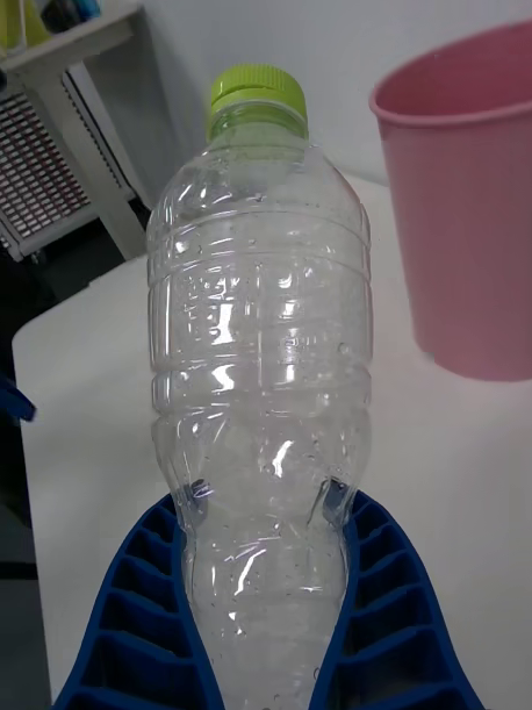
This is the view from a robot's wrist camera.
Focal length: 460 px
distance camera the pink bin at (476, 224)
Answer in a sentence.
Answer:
The pink bin at (476, 224) sits about 28.9 cm away.
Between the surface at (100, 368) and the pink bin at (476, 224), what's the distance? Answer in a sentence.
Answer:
It's about 46.2 cm.
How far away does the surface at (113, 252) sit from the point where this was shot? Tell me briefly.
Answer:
282.1 cm.
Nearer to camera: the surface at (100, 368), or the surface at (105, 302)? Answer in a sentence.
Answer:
The closer one is the surface at (100, 368).
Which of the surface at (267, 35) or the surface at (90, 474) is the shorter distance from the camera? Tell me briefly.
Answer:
The surface at (90, 474).
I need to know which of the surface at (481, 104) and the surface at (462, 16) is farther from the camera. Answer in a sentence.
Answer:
The surface at (462, 16) is further away.
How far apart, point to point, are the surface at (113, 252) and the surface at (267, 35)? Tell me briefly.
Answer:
228.8 cm or so.
